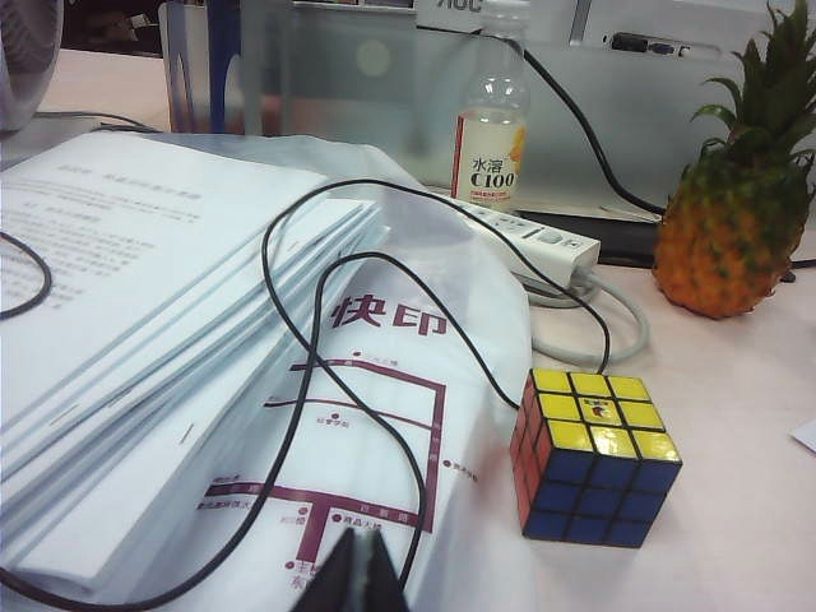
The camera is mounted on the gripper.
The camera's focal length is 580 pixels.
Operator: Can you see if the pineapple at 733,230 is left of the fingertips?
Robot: No
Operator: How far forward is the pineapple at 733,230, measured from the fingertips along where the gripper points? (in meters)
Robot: About 0.338 m
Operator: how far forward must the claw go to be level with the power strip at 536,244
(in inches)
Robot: About 14.1 in
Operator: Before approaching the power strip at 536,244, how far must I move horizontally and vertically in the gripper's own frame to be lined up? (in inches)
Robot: Right by 3.9 in / down by 3.9 in
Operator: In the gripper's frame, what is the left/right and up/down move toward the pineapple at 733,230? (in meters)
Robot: Right by 0.236 m / down by 0.077 m
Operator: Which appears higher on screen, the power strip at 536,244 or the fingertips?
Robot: The power strip at 536,244
